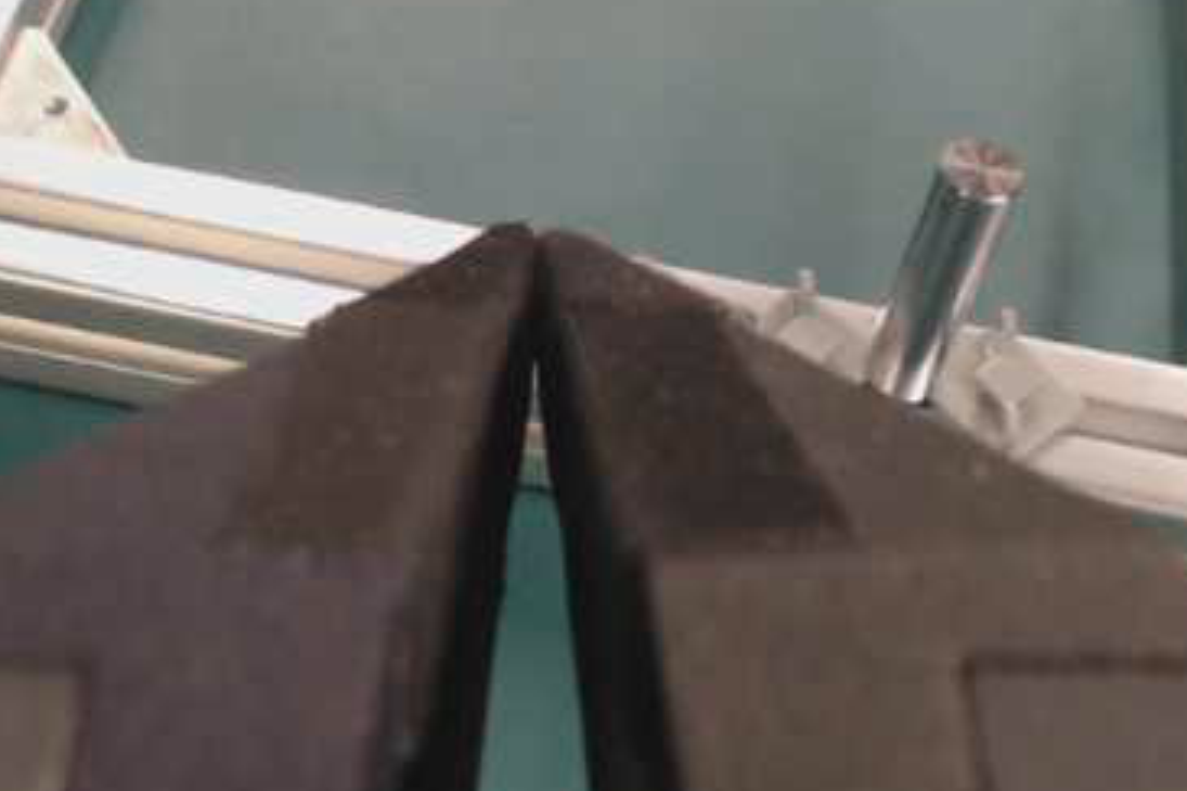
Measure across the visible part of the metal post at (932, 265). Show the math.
Actual size ≈ 1.2 cm
Edges: (904, 254), (979, 284)
Size in pixels = √((979 - 904)² + (284 - 254)²) = 81 px
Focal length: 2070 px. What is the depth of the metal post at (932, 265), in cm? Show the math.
Depth = focal length × actual size / size in pixels = 2070 × 1.2 / 81 = 30.7 cm
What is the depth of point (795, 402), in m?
0.105
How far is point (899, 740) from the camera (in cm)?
7.3
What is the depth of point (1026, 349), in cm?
34.4
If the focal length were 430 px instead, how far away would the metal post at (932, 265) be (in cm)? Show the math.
Depth = focal length × actual size / size in pixels = 430 × 1.2 / 81 = 6.4 cm
